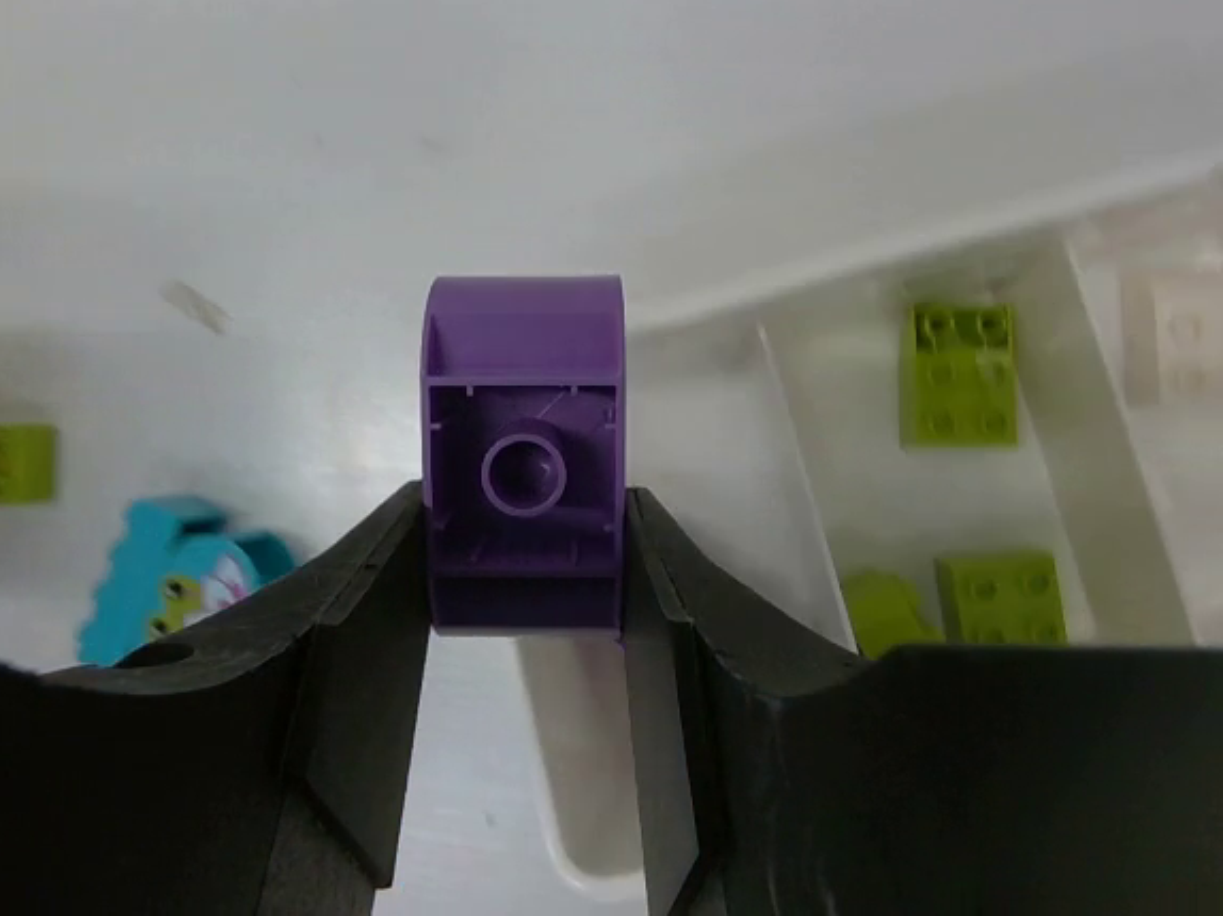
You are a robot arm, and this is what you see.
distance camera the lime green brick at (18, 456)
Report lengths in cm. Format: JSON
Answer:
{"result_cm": 32}
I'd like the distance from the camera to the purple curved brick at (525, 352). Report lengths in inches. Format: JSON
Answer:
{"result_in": 5}
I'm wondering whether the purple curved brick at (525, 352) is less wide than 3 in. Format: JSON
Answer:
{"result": true}
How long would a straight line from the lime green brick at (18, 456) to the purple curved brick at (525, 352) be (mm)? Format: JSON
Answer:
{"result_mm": 281}
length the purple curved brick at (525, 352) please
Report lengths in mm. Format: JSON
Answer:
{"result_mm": 57}
